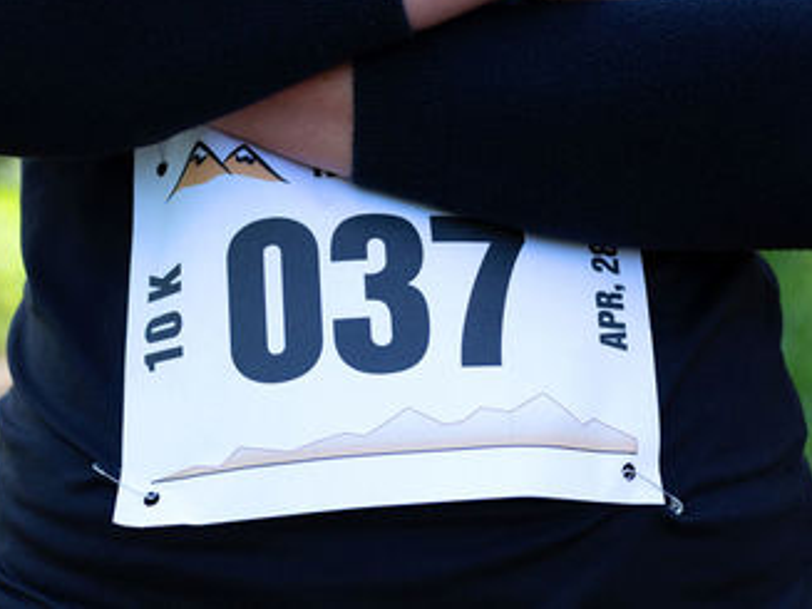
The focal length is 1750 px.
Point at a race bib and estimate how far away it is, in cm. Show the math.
Pixel: (366, 349)
Endpoints: (132, 314), (654, 398)
Size in pixels = sqrt((654 - 132)**2 + (398 - 314)**2) = 529 px
Physical size ~ 20.5 cm
Distance = focal length * physical size / size in pixels = 1750 * 20.5 / 529 = 67.8 cm
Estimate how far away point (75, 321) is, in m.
0.720
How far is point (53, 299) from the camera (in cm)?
72.9
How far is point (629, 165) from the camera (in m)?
0.672
